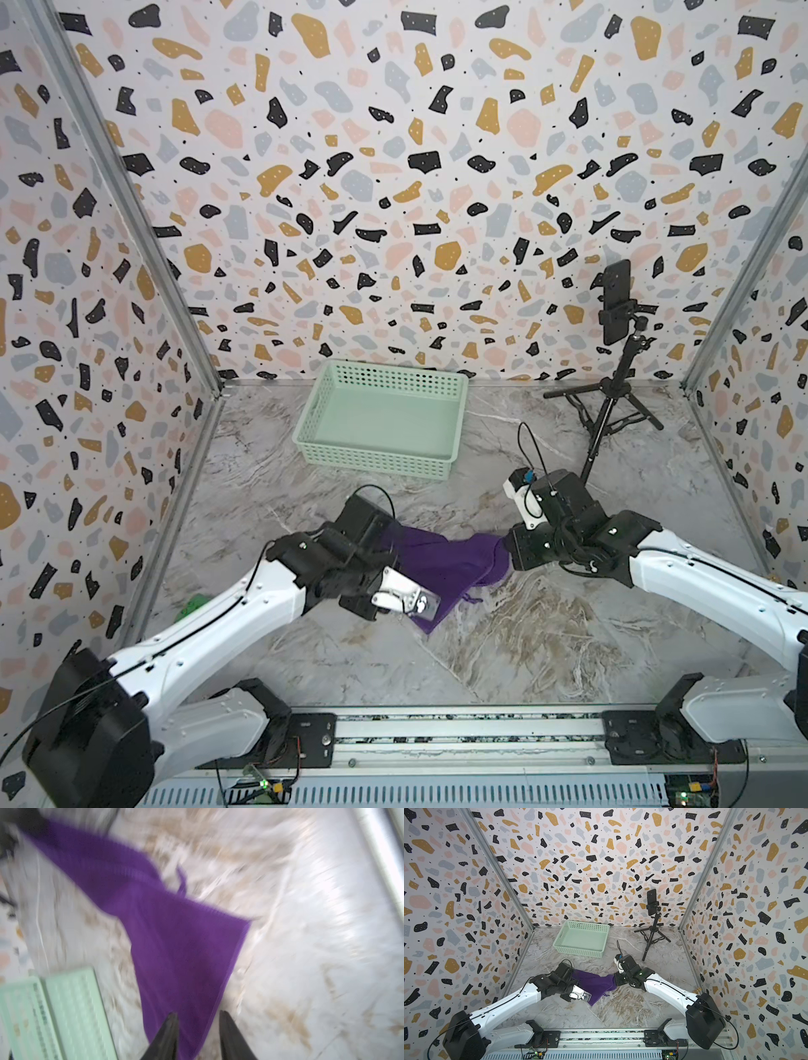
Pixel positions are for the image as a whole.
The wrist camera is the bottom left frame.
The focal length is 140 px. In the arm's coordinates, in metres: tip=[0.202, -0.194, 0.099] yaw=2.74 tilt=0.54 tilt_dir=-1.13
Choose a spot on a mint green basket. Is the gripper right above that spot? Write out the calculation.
Mint green basket: at (55, 1015)
Spot straight below the gripper: (229, 972)
Error right in the picture ≈ -0.257 m
Error up in the picture ≈ -0.076 m
Picture right, in the arm's axes = (cos(yaw), sin(yaw)) = (cos(2.74), sin(2.74)) = (-0.920, 0.391)
Picture up, in the arm's axes = (-sin(yaw), cos(yaw)) = (-0.391, -0.920)
Move = error right · picture right + error up · picture up = -0.257 · (-0.920, 0.391) + (-0.076) · (-0.391, -0.920) = (0.266, -0.031) m
New position = tip + move = (0.202, -0.194) + (0.266, -0.031) = (0.468, -0.225) m
Length of the move = √(0.266² + (-0.031)²) = 0.268 m
Lined up (within 0.02 m)? 0.268 ≥ 0.02, so no
